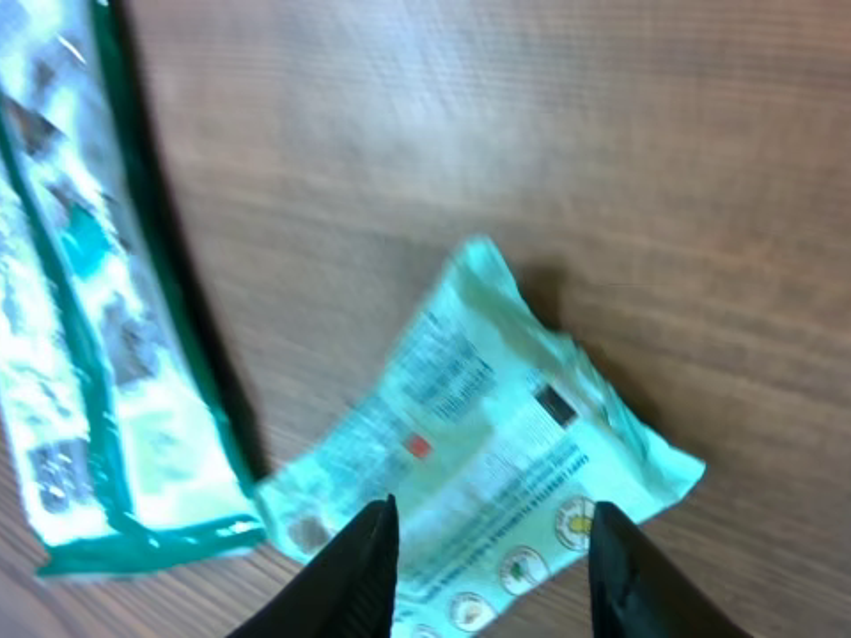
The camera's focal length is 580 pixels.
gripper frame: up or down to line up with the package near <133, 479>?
It's down.

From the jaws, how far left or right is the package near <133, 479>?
Around 5.9 inches left.

